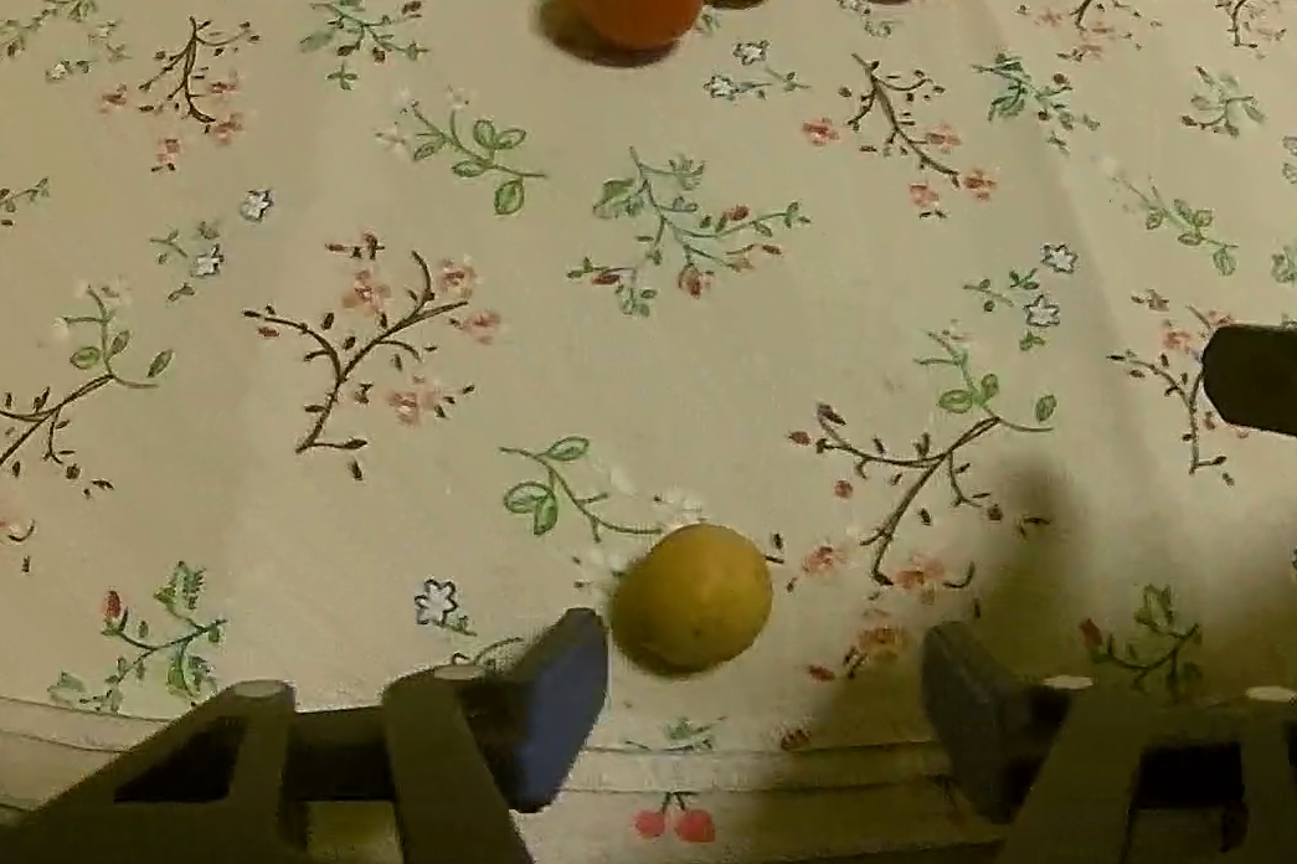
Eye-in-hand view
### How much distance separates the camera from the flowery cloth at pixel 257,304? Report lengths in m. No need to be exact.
0.18 m

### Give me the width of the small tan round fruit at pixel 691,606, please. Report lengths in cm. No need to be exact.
3 cm

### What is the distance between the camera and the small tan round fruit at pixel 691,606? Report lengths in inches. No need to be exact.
6 in

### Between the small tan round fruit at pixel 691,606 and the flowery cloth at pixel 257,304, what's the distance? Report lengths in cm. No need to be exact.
12 cm

